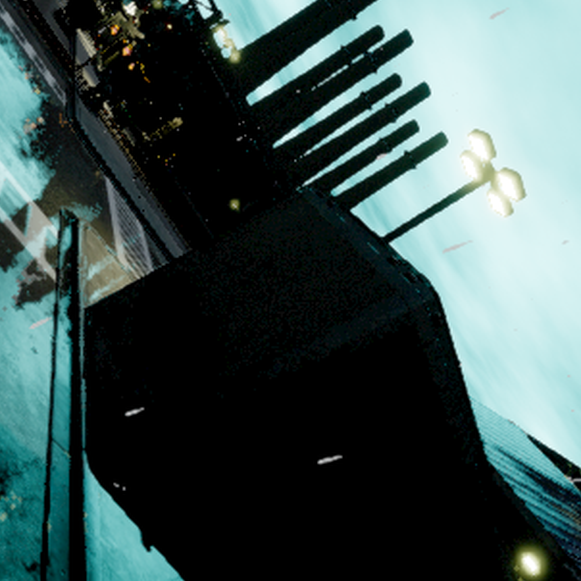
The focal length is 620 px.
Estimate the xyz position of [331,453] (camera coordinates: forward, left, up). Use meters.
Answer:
(4.98, -0.31, -1.35)

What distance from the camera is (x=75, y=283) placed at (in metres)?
12.7

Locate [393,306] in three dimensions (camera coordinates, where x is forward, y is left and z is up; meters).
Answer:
(4.60, -0.71, -0.15)

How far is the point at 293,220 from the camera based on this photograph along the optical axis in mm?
6270

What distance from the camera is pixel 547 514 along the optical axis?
45.4ft

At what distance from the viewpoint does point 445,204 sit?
17.2 meters

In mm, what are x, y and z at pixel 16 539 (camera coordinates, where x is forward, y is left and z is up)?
(5912, 2900, -2634)

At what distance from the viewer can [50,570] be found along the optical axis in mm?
6038

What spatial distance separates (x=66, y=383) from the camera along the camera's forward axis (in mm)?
9385

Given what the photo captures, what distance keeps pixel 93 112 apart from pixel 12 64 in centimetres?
1329

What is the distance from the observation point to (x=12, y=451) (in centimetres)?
687

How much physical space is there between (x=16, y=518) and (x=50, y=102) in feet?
73.7

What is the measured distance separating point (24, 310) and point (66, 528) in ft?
13.8

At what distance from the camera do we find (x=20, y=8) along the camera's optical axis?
3325 cm

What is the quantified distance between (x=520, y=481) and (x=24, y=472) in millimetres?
11897

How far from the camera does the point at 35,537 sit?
625 centimetres

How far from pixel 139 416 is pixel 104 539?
3.49 meters

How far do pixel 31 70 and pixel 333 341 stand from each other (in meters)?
25.3
